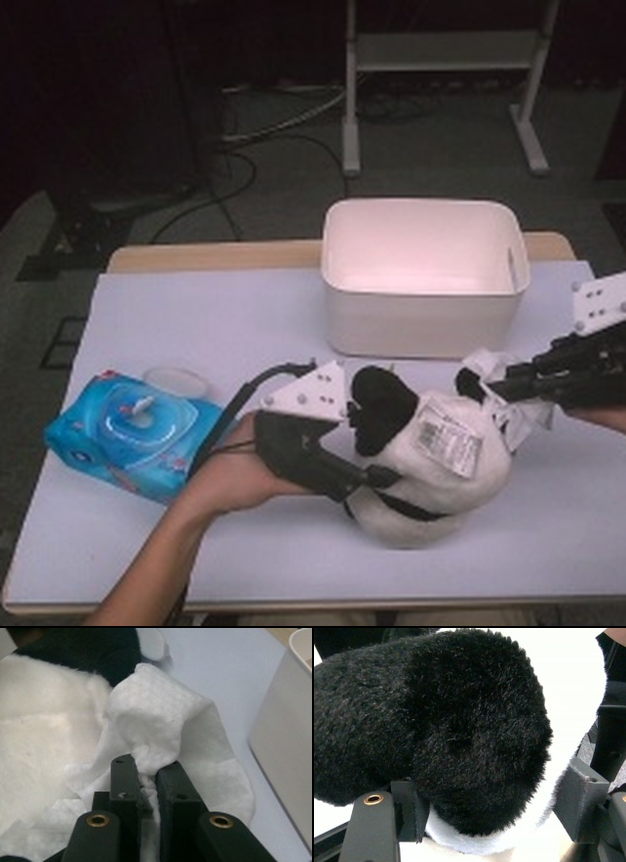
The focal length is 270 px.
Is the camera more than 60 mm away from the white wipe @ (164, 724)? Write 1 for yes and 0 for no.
1

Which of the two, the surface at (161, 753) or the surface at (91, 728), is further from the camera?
surface at (91, 728)

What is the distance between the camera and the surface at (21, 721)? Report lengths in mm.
133

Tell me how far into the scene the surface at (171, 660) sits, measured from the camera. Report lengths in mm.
508

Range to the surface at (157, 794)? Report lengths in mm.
96

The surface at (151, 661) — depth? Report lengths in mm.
499

